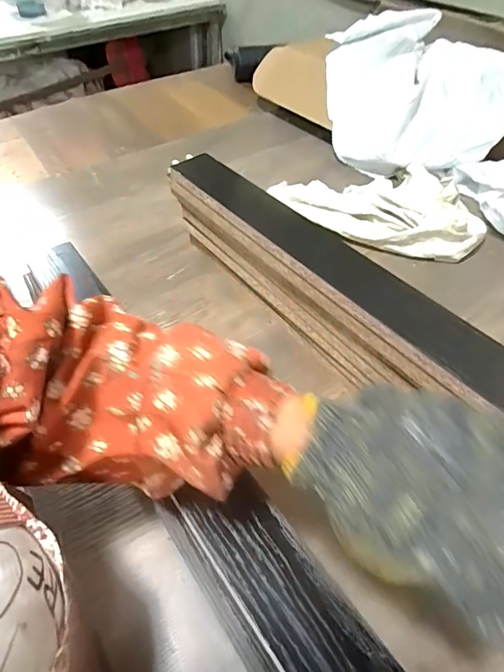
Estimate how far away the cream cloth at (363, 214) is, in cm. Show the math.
Edges: (269, 187), (485, 237)
Real size ≈ 32.7 cm
Apparent size = √((485 - 269)² + (237 - 187)²) = 222 px
Focal length ≈ 420 px
Depth = focal length · real size / apparent size = 420 · 32.7 / 222 = 61.9 cm
